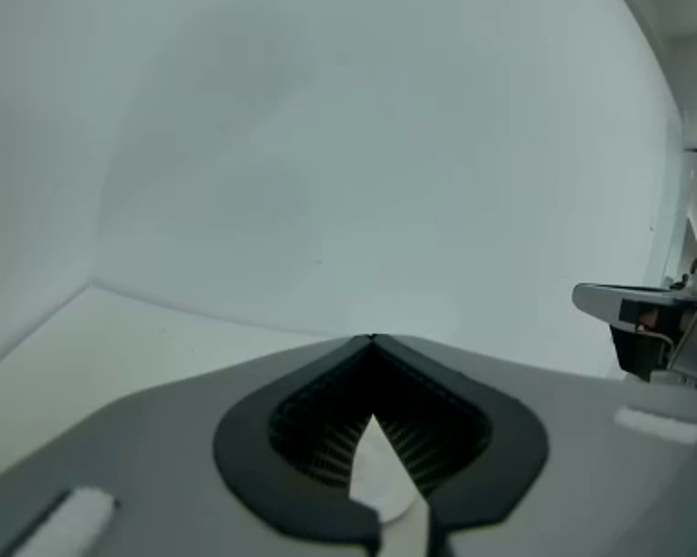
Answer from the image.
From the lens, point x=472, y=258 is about 63 cm away.
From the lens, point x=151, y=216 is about 42 cm away.
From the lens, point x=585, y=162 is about 66 cm away.
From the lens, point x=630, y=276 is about 101 cm away.
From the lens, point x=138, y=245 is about 43 cm away.
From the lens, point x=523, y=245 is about 67 cm away.
